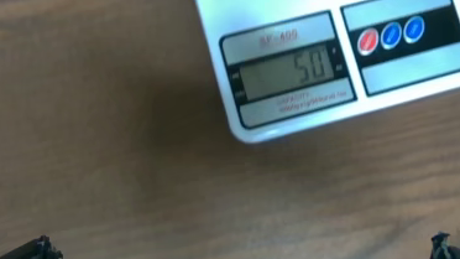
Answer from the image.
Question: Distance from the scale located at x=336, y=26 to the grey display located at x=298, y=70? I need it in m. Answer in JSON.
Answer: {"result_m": 0.034}

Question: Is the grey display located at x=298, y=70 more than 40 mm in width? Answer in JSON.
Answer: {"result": false}

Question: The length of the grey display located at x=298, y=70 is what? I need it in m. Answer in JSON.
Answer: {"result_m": 0.050}

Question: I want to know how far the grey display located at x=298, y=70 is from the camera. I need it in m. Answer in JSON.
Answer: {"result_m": 0.227}

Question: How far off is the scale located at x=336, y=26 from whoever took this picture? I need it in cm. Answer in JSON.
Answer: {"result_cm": 23.1}

